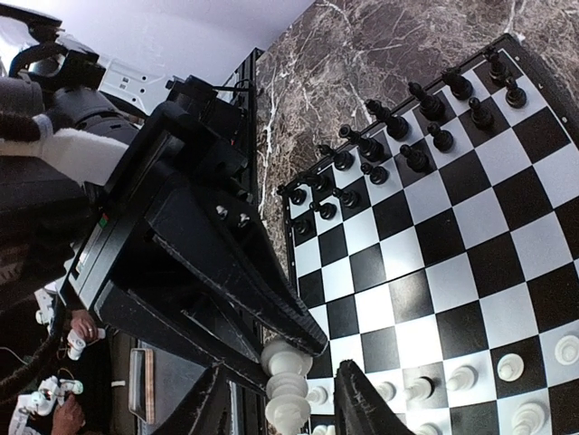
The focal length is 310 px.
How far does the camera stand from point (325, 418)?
217mm

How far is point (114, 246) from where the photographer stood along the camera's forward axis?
0.10 meters

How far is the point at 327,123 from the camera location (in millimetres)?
344

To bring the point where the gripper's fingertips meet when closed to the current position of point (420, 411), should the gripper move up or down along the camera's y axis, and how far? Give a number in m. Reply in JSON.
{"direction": "down", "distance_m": 0.074}

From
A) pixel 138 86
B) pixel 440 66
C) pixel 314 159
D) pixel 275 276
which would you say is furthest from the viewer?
pixel 138 86

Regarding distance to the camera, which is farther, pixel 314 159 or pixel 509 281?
pixel 314 159

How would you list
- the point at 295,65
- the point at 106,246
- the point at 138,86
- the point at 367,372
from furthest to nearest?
the point at 295,65 > the point at 138,86 > the point at 367,372 > the point at 106,246

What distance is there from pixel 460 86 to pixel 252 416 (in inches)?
15.01

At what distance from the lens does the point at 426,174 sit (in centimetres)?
21.1

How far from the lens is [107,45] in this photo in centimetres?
56.0

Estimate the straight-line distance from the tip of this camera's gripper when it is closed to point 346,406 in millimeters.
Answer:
30

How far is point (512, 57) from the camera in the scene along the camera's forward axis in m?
0.17

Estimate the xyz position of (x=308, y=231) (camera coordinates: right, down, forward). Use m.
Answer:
(0.026, 0.013, 0.297)

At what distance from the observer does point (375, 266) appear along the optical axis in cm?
22.6

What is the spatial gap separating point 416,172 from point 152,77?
373mm

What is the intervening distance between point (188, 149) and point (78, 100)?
0.09 meters

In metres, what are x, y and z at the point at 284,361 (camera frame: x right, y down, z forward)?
(0.001, 0.051, 0.104)

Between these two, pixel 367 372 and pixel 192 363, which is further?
pixel 192 363

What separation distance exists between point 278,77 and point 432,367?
18.08 inches

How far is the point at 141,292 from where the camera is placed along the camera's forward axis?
0.11 m

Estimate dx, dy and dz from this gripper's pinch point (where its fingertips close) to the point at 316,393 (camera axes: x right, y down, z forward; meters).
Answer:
(0.028, 0.090, 0.130)

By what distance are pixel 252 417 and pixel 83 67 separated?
0.37 meters

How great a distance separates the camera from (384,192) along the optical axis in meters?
0.24

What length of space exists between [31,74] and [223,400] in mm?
206

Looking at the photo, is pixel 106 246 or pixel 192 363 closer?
pixel 106 246

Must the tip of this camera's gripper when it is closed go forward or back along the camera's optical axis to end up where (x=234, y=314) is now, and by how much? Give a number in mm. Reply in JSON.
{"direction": "forward", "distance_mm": 47}

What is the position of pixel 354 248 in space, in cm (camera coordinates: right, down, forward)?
(5.9, 2.5, 24.8)
